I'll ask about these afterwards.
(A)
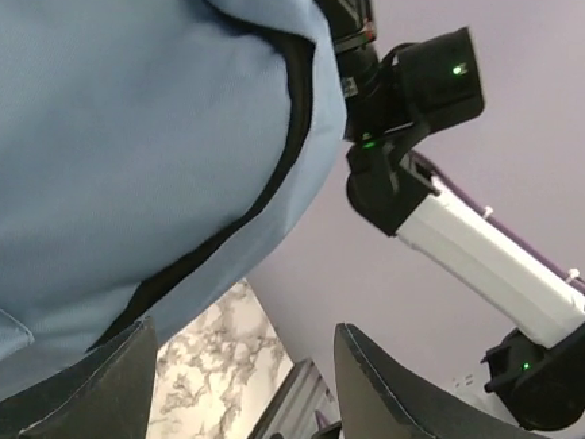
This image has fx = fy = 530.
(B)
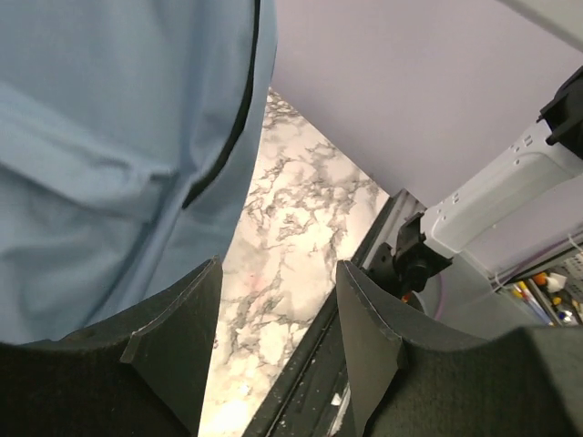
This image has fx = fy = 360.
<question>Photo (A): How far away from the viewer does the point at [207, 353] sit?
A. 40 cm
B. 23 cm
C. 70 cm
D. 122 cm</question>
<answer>C. 70 cm</answer>
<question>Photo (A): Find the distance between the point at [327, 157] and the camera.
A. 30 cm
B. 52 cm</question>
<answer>A. 30 cm</answer>
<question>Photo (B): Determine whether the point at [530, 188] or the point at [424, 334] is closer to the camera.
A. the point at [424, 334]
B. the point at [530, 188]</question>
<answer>A. the point at [424, 334]</answer>
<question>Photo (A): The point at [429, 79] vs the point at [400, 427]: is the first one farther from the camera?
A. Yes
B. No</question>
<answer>A. Yes</answer>
